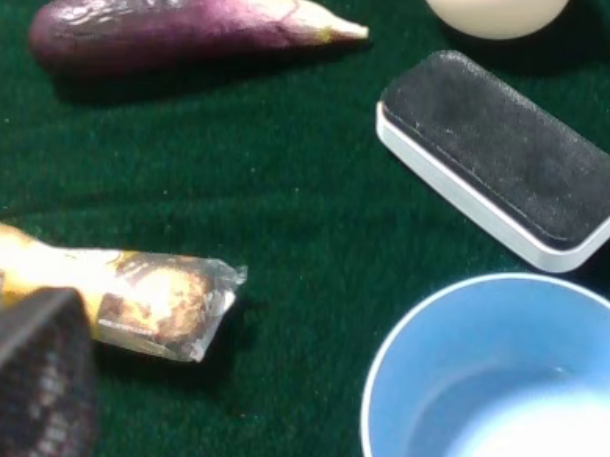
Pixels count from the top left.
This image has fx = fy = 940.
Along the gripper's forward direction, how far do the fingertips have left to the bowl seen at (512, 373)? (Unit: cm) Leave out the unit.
21.9
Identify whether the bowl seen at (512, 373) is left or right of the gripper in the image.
right
